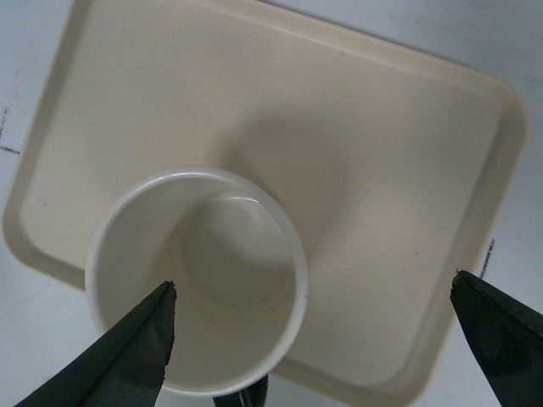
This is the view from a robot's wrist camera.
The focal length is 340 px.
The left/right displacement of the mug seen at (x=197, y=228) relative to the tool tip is 59 mm left.
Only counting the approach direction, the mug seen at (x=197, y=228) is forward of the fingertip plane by 114 mm.
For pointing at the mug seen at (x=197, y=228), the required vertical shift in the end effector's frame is down.
